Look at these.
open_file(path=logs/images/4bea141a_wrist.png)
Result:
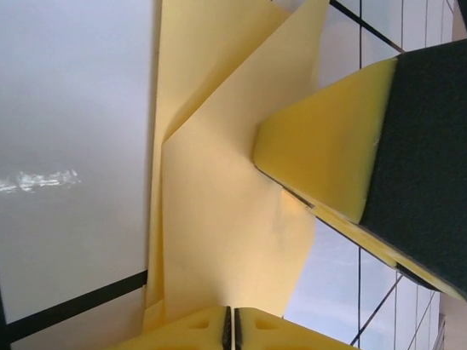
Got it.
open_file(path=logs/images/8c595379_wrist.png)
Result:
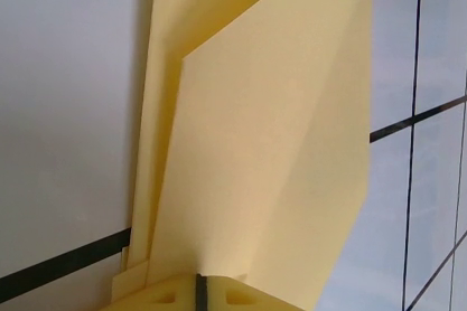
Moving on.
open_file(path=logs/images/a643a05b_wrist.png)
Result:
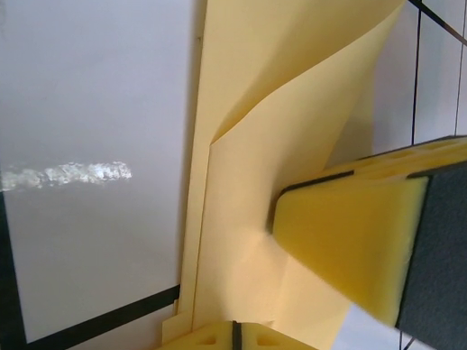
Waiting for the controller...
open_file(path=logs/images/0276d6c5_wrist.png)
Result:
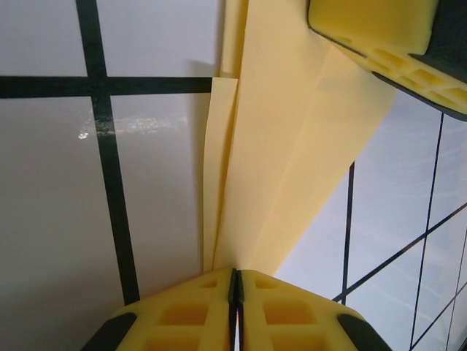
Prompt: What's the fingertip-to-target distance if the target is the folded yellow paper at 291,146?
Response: 4.9 cm

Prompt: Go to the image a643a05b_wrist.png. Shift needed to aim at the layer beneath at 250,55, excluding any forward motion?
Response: right: 0.3 cm, then up: 6.7 cm

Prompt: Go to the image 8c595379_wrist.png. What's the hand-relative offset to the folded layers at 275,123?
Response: right: 1.8 cm, then up: 2.6 cm, then forward: 3.1 cm

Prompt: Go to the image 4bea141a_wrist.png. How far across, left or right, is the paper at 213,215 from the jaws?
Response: left: 0.6 cm

